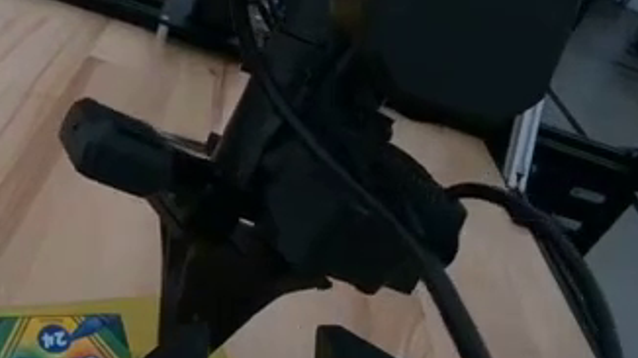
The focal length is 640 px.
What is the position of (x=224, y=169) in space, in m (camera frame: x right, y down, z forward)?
(-0.039, -0.004, 0.260)

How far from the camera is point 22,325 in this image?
10.93 inches

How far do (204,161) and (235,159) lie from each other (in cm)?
1.3

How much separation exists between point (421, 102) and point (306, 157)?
0.201 ft

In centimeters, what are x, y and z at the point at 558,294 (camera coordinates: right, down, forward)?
(20.6, 10.2, 58.6)

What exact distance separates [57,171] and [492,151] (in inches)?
21.01

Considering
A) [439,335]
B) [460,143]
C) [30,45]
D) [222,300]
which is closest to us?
[222,300]

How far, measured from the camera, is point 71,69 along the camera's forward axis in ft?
1.930

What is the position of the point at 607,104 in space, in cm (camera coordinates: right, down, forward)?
(161.3, -40.6, 398.7)

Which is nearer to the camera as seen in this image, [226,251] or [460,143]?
[226,251]

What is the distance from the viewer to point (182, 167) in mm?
245

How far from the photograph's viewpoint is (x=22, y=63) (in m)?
0.560

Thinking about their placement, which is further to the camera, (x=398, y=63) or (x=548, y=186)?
(x=548, y=186)

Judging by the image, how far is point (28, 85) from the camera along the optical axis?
53.5cm

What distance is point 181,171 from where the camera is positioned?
0.244 metres

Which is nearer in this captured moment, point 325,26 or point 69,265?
point 325,26

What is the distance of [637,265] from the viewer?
2.959 meters

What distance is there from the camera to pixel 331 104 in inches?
9.96

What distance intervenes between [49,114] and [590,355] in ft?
1.561

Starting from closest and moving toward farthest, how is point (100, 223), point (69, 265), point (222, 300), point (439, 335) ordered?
1. point (222, 300)
2. point (69, 265)
3. point (100, 223)
4. point (439, 335)

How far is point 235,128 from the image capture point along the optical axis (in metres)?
0.261

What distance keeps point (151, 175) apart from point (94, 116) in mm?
30

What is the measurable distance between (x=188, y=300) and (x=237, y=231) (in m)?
0.041
